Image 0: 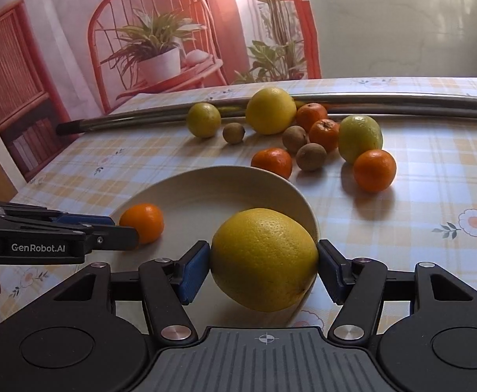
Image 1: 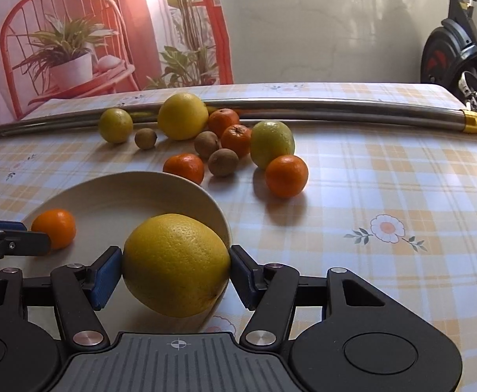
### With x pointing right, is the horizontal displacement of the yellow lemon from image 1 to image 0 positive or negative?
positive

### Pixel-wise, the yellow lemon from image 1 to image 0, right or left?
right

